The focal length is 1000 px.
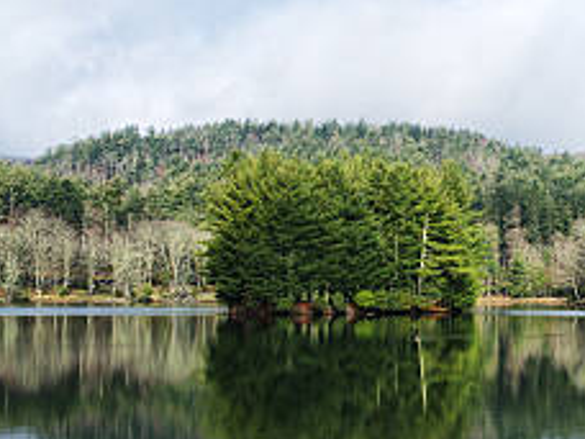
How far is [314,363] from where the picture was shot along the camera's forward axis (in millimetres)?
33820

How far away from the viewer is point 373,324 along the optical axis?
5841 centimetres

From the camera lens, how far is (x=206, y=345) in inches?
1663

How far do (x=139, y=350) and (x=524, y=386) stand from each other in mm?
16344

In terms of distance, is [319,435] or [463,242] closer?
[319,435]

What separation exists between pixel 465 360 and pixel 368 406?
1252 centimetres

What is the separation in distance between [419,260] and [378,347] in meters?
32.3

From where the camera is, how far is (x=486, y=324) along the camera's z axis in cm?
6034

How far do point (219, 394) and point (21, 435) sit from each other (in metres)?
7.06

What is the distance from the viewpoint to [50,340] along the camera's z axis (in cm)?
4408

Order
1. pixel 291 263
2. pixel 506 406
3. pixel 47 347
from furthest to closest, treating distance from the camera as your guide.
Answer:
pixel 291 263 > pixel 47 347 > pixel 506 406

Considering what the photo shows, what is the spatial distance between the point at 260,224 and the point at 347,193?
761 cm

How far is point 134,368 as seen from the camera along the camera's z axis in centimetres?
3233

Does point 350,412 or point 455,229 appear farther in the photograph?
point 455,229

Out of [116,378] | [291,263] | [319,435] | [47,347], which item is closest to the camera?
[319,435]

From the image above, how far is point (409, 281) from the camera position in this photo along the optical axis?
73031 millimetres

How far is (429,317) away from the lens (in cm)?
6972

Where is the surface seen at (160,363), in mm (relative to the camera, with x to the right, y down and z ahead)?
(-4526, 4917, 34132)

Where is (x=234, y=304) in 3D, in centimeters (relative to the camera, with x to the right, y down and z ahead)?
(-419, 611, 7232)

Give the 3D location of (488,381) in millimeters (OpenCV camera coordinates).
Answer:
(5615, 4649, 29364)

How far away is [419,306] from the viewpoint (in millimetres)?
72071

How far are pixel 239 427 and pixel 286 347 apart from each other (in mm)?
19597
